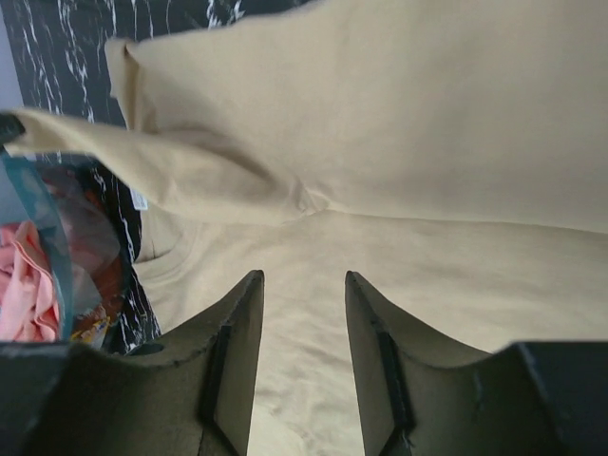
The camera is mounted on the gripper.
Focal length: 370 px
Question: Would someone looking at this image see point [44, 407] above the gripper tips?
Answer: No.

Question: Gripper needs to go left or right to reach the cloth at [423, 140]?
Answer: I'm going with right.

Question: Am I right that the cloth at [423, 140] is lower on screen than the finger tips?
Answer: No.

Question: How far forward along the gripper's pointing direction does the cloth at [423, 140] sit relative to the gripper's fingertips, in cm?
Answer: About 6.7 cm, forward only.

